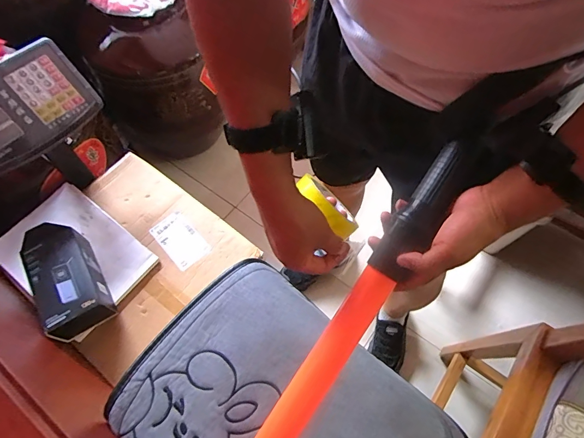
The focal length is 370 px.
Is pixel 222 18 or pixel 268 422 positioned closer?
pixel 222 18

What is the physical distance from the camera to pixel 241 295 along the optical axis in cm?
57.4

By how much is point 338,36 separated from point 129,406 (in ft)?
1.762

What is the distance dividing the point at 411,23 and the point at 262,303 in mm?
417

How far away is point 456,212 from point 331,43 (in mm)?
254

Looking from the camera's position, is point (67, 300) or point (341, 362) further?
point (67, 300)

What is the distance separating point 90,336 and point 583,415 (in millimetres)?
800

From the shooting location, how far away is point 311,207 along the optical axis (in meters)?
0.374

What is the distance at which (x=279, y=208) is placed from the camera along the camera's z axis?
0.365 meters

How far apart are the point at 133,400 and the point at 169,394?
0.148ft

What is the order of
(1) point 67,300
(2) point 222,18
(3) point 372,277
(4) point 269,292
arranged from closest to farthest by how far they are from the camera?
(2) point 222,18
(3) point 372,277
(4) point 269,292
(1) point 67,300

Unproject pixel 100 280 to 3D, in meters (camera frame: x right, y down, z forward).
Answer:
(-0.362, 0.117, 0.705)

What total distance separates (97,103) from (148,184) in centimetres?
20.1

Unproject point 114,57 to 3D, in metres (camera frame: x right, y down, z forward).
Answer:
(-0.488, -0.444, 1.027)

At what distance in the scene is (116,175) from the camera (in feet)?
2.822

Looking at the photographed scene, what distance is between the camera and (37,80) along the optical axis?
2.202ft

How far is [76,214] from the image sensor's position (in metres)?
0.787

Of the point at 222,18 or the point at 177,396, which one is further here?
the point at 177,396

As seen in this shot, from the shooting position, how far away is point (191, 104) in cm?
106.2

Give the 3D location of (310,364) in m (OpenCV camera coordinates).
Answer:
(0.021, 0.167, 0.429)

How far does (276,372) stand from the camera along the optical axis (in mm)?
522

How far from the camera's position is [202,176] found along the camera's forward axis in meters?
1.284

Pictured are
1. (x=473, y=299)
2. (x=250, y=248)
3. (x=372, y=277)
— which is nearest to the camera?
(x=372, y=277)
